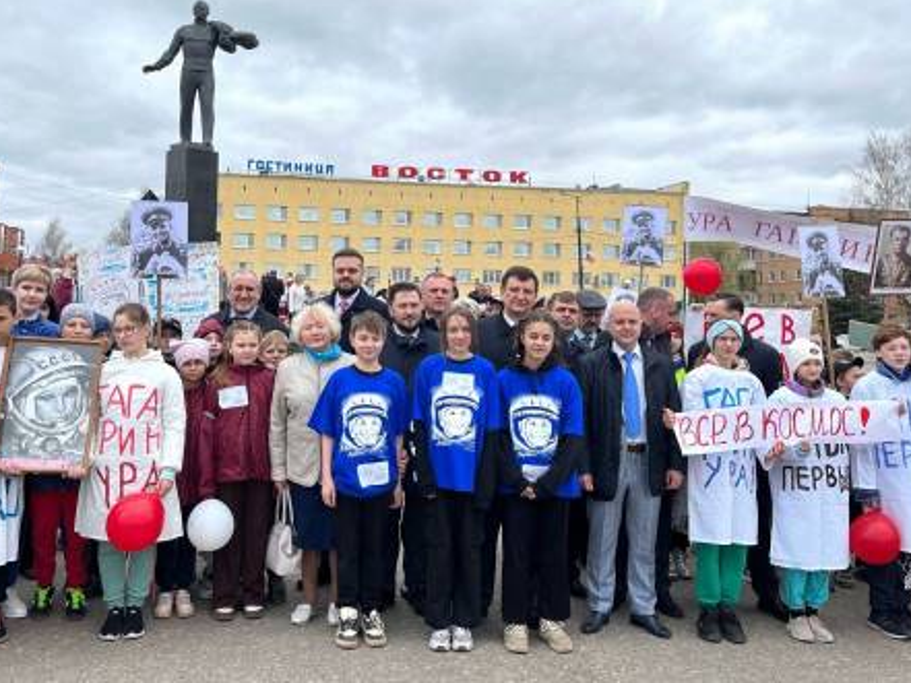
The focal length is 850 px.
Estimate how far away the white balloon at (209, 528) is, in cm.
500.8
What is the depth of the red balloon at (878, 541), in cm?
502.3
